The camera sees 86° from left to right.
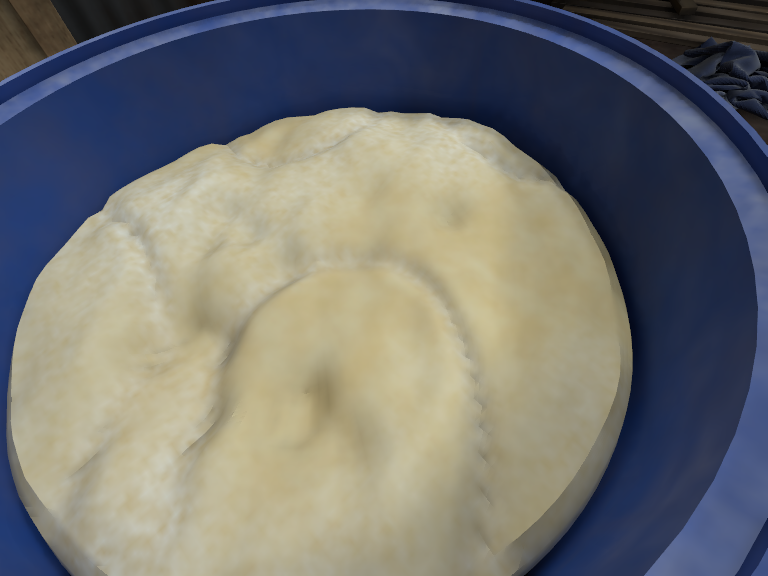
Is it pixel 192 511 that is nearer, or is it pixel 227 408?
pixel 192 511

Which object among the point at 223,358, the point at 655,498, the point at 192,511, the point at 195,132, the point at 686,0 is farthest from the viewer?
the point at 686,0

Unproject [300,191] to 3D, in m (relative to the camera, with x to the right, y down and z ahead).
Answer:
(-0.064, -0.074, 0.319)

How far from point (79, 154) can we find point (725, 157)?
436 millimetres

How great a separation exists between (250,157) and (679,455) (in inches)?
14.50

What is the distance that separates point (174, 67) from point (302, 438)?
327mm

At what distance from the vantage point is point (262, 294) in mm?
272

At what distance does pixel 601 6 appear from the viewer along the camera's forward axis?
1.17m

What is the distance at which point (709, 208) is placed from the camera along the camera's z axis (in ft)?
0.69

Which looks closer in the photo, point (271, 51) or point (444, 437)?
point (444, 437)

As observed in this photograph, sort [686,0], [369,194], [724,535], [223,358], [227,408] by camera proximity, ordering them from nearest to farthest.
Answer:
[724,535] < [227,408] < [223,358] < [369,194] < [686,0]

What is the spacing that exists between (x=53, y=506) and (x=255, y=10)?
0.39 m

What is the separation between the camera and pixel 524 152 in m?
0.37

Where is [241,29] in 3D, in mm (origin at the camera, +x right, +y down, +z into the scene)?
(-123, -223, 357)

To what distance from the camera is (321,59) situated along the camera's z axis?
15.26 inches

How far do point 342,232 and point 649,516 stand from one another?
228 mm

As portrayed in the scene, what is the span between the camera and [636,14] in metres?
1.14

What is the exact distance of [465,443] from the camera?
21.1 cm

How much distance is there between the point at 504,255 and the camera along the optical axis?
28.8cm

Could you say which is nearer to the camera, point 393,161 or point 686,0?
point 393,161

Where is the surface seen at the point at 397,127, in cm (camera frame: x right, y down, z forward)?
(1.2, -14.6, 37.6)

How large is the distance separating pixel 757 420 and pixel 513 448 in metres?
0.10

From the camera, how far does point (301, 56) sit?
1.260 feet
